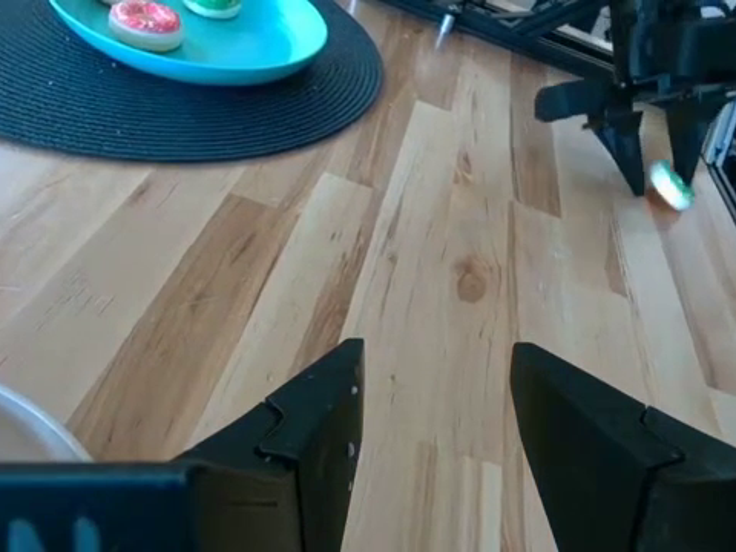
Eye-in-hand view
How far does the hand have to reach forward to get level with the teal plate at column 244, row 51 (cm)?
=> 34.0
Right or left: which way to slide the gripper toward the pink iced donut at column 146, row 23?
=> left
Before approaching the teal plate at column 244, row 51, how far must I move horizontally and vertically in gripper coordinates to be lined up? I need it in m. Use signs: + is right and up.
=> [-0.140, 0.093]
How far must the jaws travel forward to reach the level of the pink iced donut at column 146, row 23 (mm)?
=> 292
